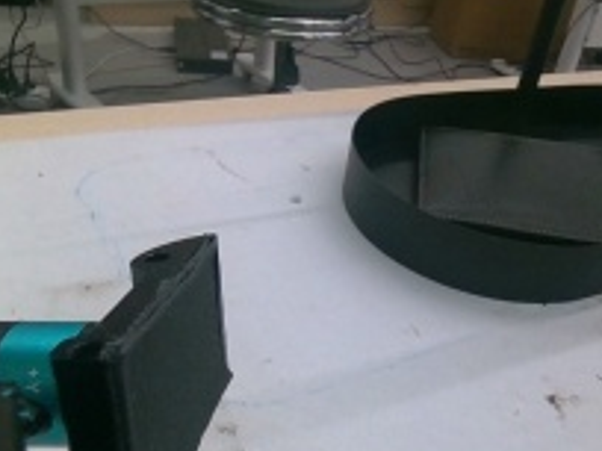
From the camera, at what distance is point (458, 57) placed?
2590 mm

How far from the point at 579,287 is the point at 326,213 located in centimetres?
12.2

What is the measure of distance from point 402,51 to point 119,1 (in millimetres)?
1226

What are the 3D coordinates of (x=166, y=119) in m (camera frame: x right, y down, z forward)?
(-0.074, -0.059, 0.379)

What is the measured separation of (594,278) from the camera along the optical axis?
10.46 inches

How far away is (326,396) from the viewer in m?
0.213

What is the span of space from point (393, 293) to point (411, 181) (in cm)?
9.6

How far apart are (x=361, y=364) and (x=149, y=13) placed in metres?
2.345

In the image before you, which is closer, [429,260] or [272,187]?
[429,260]

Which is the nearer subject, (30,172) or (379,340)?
(379,340)

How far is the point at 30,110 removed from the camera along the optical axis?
1725mm

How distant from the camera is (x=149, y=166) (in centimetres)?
33.2

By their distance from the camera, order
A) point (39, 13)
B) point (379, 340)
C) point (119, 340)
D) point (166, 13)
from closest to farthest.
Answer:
point (119, 340), point (379, 340), point (39, 13), point (166, 13)

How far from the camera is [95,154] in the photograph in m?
0.338

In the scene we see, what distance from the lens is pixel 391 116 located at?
355 millimetres

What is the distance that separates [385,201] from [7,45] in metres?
1.967

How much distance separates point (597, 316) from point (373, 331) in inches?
3.99

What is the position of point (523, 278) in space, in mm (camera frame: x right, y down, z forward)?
(94, 22, 259)

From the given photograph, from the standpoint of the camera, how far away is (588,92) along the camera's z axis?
42.5 centimetres

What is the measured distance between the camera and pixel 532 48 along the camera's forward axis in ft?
1.234

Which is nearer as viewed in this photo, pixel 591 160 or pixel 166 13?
pixel 591 160

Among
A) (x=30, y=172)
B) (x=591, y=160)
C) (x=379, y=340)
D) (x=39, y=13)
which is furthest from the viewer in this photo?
(x=39, y=13)

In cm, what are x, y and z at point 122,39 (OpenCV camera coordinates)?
(-59.4, -62.6, 230.9)
